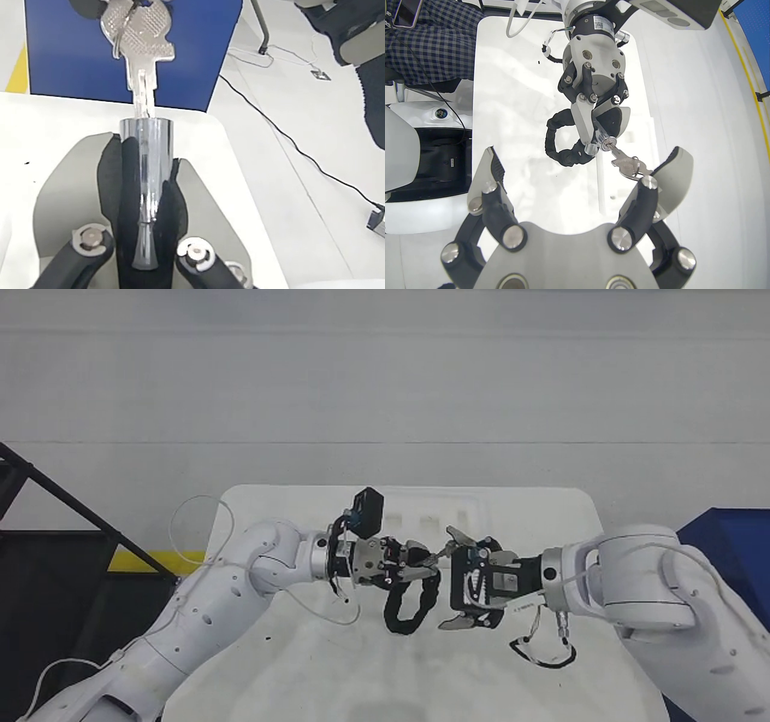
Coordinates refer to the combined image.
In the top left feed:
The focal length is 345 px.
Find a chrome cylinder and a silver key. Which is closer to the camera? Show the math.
Chrome cylinder: at (144, 184), depth ~ 11.0 cm
Silver key: at (140, 43), depth ~ 13.4 cm
Compare the depths: 11.0 < 13.4
Closer: chrome cylinder
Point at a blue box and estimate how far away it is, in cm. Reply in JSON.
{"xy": [64, 18], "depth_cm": 64.1}
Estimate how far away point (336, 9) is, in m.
0.142
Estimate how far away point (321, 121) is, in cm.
198.8
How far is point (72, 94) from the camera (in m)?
0.746
